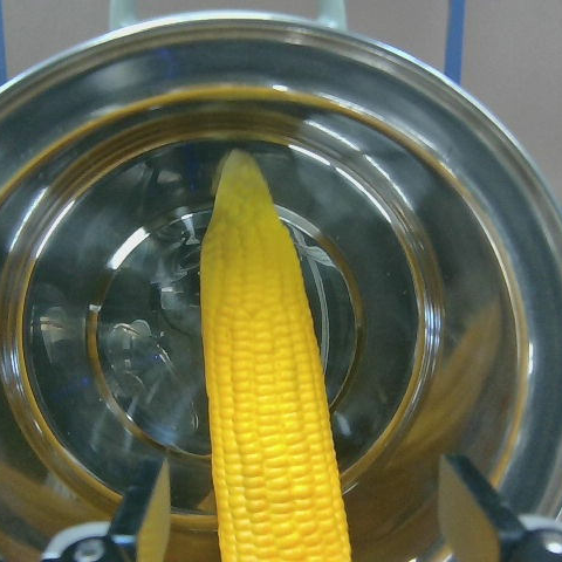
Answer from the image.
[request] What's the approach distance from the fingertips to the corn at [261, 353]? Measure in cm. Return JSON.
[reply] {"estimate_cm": 4.7}
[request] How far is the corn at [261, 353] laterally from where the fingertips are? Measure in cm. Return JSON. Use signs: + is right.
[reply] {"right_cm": -1.1}
